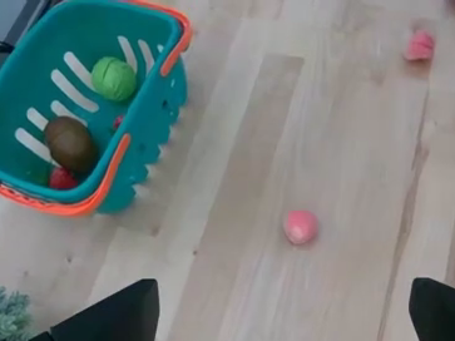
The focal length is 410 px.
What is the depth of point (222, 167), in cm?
43.9
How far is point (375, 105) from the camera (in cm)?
43.6
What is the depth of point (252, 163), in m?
0.44
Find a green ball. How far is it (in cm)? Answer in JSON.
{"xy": [113, 73], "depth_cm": 45.5}
